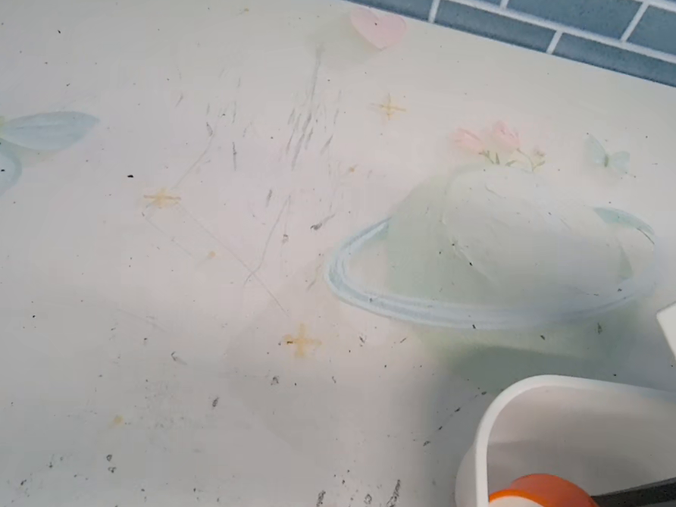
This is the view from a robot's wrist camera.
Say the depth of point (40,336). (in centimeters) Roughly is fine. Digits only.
31
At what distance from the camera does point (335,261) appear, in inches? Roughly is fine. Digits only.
14
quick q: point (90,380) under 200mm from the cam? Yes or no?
No.
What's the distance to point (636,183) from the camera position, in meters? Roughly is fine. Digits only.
0.45
